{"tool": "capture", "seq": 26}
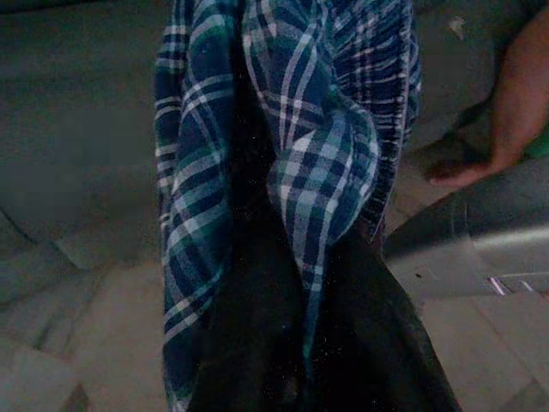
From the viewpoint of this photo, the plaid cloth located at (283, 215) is 6 cm away.
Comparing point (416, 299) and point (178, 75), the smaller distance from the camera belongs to point (178, 75).
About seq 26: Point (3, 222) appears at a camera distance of 46 cm.
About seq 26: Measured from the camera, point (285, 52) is 7 cm away.
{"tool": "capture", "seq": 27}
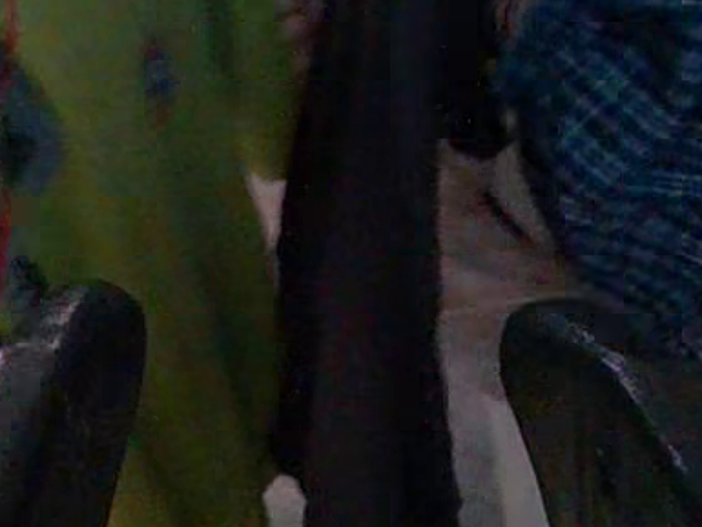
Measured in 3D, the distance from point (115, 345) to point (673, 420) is 6 cm.
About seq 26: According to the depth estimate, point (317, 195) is 6 cm from the camera.
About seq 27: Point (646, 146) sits 50 cm from the camera.
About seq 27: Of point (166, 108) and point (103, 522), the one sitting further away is point (166, 108).
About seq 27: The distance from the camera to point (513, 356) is 10 cm.
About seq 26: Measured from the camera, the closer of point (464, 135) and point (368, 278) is point (368, 278).
